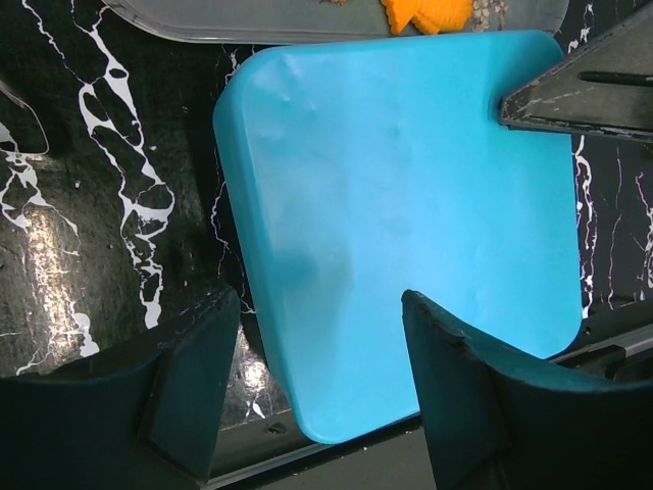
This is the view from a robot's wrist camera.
What is the separation between the fingertips and the orange fish-shaped cookie in inches?
Answer:
The Euclidean distance from the gripper fingertips to the orange fish-shaped cookie is 7.5 inches.
Is the grey translucent patterned tray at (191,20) less than 10 inches away from the gripper tips or not?
Answer:
Yes.
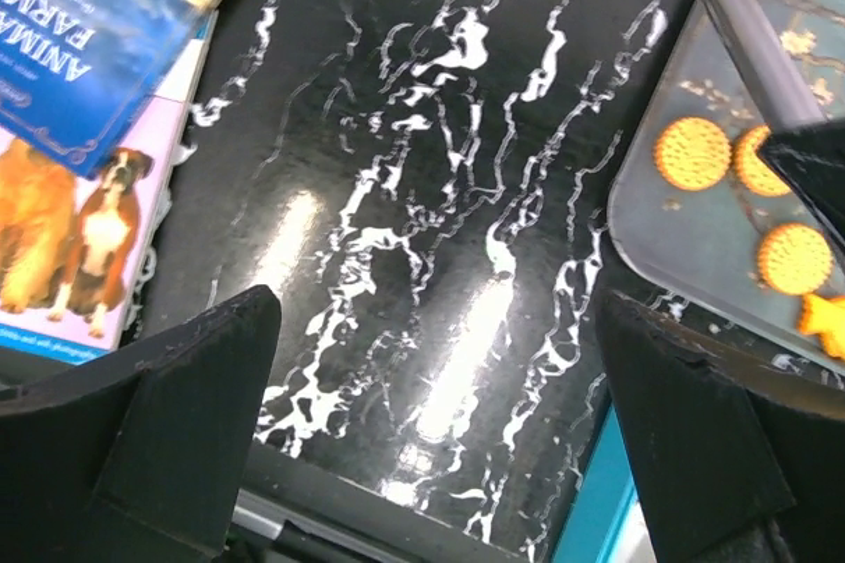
What is the separation between the fingertips and the orange cookie at (693,145) in inches?
Answer:
The Euclidean distance from the gripper fingertips to the orange cookie at (693,145) is 10.7 inches.
